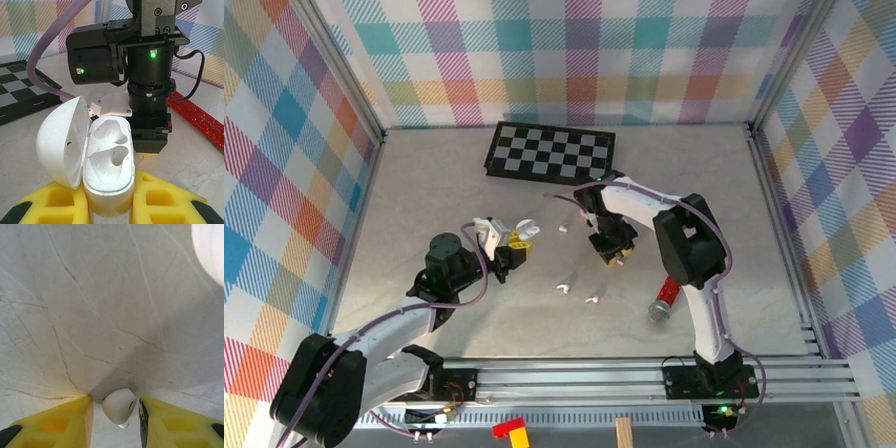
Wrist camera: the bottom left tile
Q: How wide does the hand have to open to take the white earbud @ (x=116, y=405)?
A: 1.4 centimeters
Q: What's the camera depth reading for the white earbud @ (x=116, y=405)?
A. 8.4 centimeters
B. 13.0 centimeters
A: A. 8.4 centimeters
